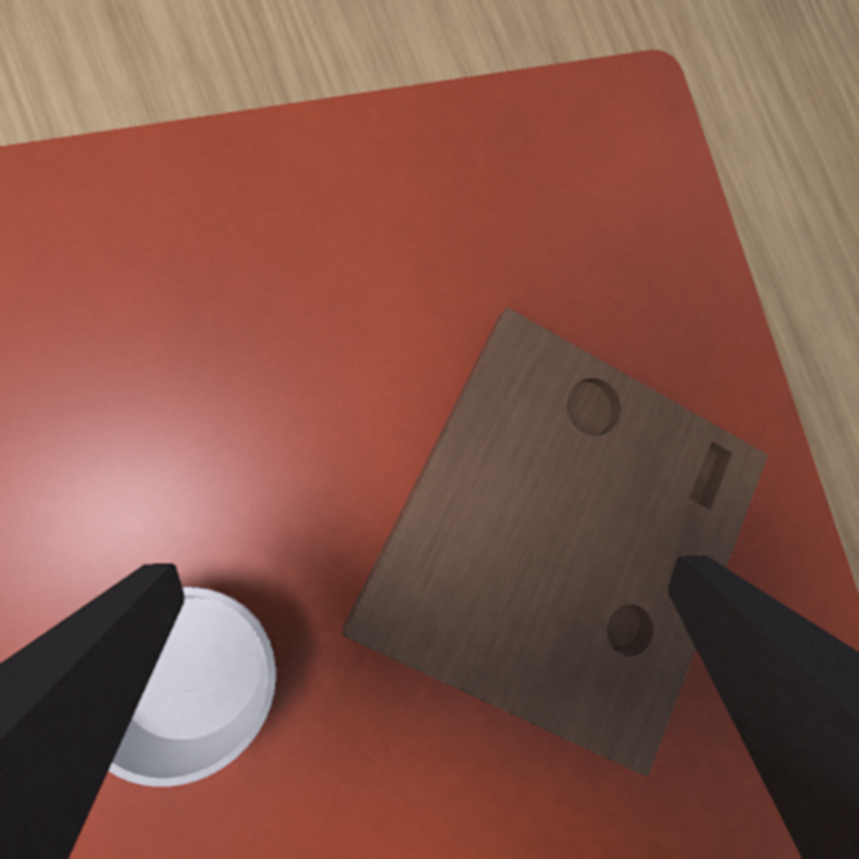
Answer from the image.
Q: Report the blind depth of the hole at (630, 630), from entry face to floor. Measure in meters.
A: 0.008 meters
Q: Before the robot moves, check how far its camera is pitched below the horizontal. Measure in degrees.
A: 79°
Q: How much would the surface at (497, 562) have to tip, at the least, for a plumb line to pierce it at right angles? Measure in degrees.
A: 0°
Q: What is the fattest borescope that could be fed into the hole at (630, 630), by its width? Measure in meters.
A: 0.016 meters
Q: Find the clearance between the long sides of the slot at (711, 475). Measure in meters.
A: 0.009 meters
